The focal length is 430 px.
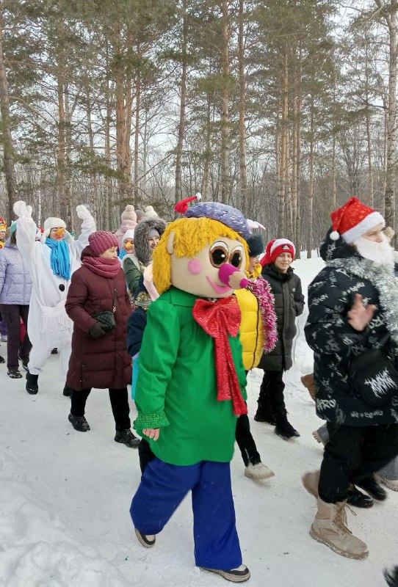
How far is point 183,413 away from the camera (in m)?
2.09

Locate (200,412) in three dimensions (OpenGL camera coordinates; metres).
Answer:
(0.01, -0.58, -2.11)

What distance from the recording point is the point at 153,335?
2080mm

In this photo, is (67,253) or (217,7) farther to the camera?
(217,7)

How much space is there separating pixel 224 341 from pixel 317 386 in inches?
27.6

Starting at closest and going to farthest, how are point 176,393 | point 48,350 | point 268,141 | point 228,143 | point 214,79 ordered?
point 176,393 → point 48,350 → point 214,79 → point 228,143 → point 268,141

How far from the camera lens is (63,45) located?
1053 centimetres

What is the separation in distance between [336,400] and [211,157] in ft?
42.4

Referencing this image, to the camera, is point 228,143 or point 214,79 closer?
point 214,79

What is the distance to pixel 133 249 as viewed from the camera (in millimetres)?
5273

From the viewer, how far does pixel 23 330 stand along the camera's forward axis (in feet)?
20.2

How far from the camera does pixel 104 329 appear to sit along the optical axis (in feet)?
12.2

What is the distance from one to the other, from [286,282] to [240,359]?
1.88m

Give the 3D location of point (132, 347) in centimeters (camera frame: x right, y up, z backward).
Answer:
(-43, -35, -278)

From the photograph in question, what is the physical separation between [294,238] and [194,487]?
19.9 meters

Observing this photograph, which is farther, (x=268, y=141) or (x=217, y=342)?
(x=268, y=141)

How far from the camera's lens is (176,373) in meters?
2.12

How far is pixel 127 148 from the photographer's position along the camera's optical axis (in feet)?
41.2

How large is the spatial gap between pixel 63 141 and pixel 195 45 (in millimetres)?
4996

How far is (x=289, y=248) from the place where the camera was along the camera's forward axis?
3.93 meters

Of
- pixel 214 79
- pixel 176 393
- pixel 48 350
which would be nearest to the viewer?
pixel 176 393

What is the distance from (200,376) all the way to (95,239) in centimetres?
210

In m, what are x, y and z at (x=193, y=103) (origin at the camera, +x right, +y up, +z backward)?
(-0.22, 7.55, -17.05)
